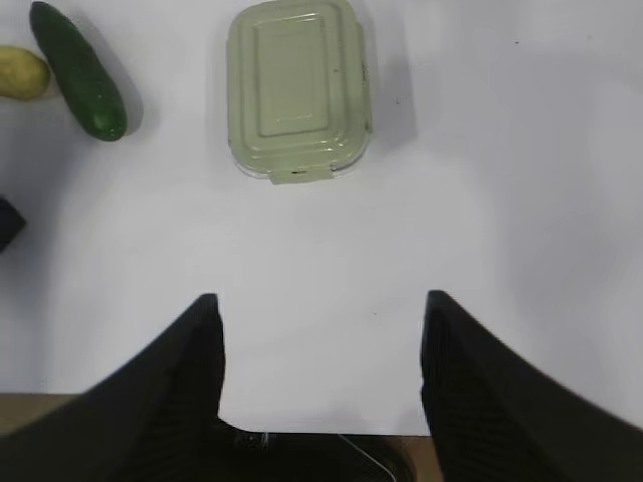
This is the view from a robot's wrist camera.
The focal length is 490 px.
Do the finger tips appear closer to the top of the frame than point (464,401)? Yes.
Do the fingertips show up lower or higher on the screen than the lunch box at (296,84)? The fingertips are lower in the camera image.
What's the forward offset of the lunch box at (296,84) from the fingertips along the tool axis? Estimated 268 mm.
